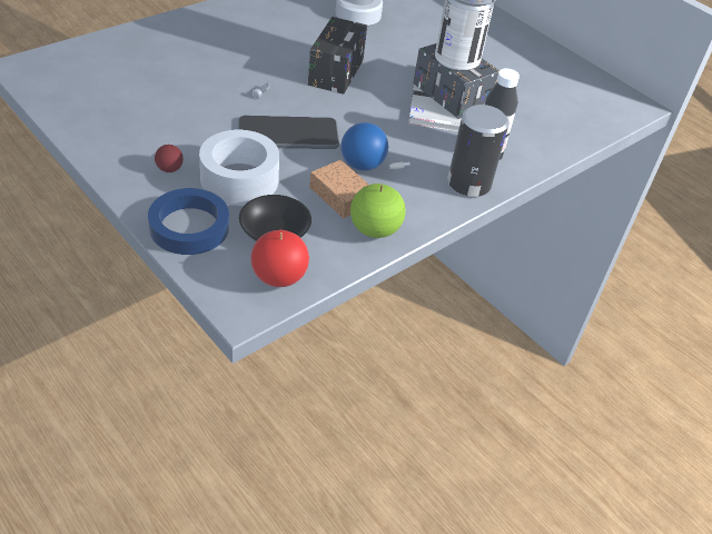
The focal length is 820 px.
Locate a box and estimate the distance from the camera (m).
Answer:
[453, 82], 1.297 m

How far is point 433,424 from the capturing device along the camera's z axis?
1.77 m

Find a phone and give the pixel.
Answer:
(294, 130)

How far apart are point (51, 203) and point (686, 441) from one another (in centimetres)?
164.5

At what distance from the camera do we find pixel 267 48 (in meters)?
1.44

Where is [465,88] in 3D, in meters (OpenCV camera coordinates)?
(0.171, -0.278, 1.279)

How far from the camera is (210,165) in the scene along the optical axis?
1.12 metres

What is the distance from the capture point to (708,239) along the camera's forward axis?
2.29 metres

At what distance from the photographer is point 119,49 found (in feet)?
4.55

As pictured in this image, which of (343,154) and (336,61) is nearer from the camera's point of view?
(343,154)

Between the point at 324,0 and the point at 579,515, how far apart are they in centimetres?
113.3

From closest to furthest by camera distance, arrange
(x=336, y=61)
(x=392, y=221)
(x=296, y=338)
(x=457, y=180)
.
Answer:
1. (x=392, y=221)
2. (x=457, y=180)
3. (x=336, y=61)
4. (x=296, y=338)

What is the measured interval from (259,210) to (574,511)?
3.166ft

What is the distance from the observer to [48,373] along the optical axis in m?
1.76

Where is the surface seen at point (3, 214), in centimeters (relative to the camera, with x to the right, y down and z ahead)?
(-89.4, -13.4, 208.6)

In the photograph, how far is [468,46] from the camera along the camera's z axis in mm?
1261

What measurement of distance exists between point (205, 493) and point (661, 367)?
109.1 cm

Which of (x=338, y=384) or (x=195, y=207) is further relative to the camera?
(x=338, y=384)

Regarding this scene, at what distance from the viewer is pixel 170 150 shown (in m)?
1.15
